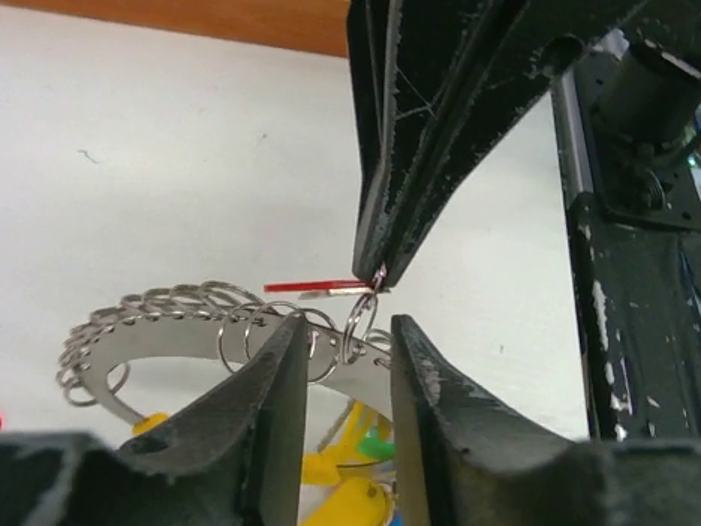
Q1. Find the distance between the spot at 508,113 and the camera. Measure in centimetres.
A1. 11.8cm

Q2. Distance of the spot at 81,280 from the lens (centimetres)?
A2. 30.6cm

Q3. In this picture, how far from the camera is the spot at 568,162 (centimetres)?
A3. 41.7cm

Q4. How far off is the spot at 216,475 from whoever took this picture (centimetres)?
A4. 5.4cm

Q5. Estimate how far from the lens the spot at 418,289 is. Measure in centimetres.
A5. 32.8cm

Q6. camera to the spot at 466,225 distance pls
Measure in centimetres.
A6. 36.3cm

